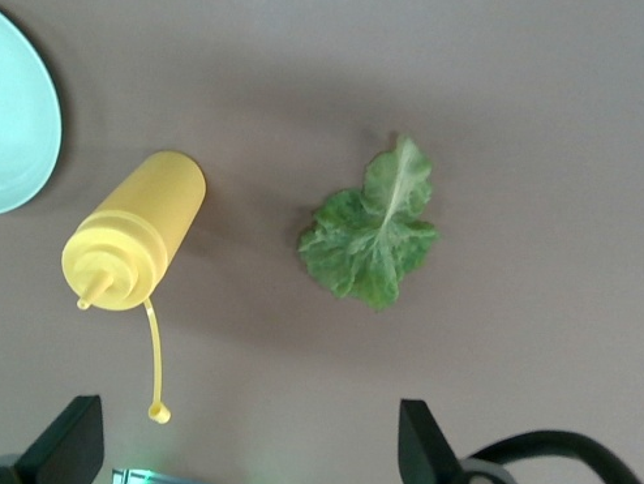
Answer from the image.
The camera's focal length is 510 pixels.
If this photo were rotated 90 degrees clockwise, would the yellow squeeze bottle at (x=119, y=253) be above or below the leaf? Above.
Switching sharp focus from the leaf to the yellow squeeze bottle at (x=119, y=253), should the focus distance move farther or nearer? Nearer.
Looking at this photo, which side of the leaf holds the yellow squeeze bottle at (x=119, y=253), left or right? Left.
